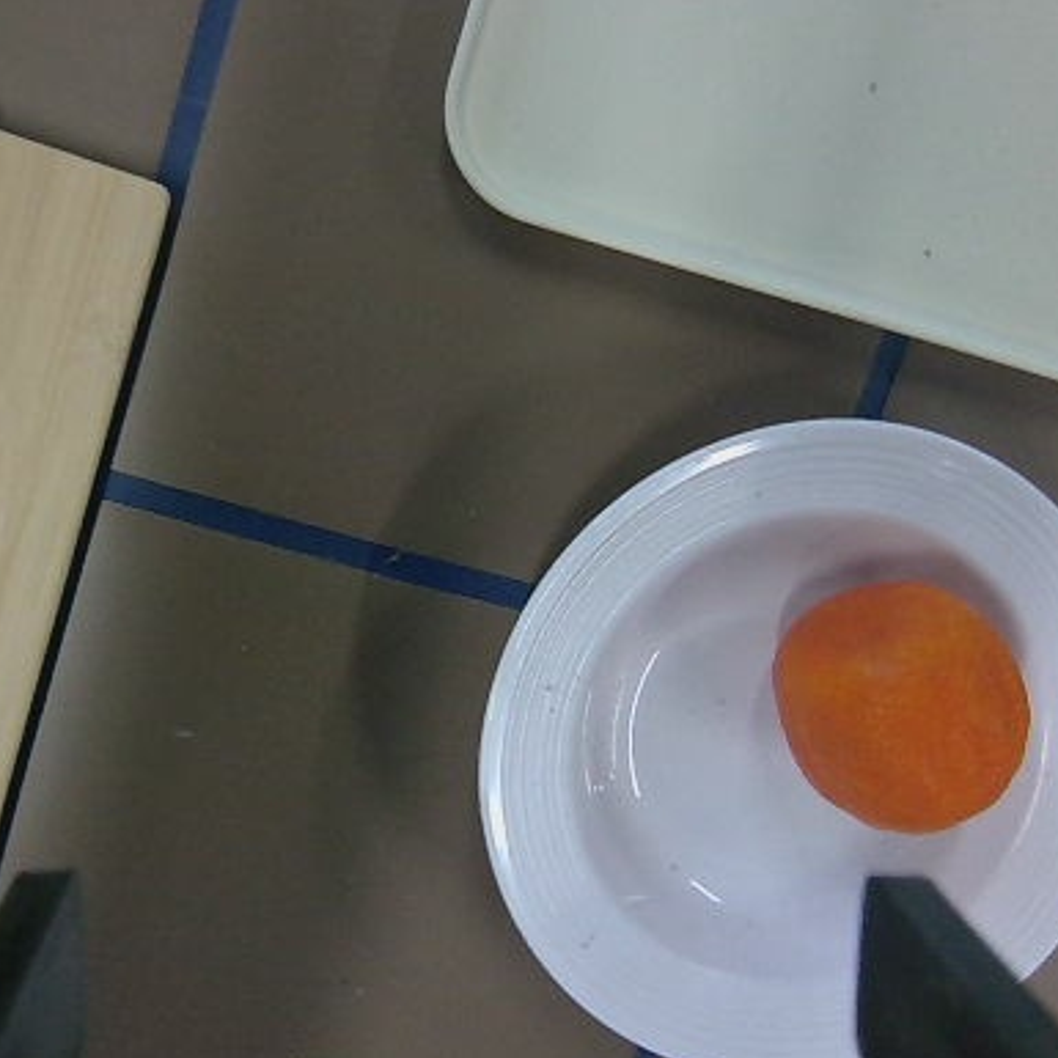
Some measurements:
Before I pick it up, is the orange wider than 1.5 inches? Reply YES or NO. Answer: YES
